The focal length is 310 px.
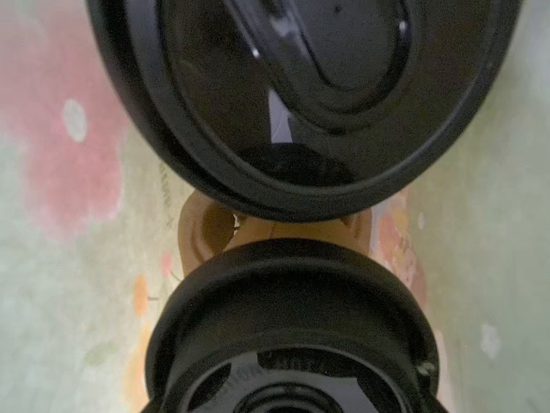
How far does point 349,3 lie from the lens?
61mm

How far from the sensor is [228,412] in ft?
0.248

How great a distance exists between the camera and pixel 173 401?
75mm

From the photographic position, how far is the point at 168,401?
7.6 cm

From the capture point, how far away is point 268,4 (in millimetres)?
62

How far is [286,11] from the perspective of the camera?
62 millimetres

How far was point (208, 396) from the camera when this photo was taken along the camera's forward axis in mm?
74
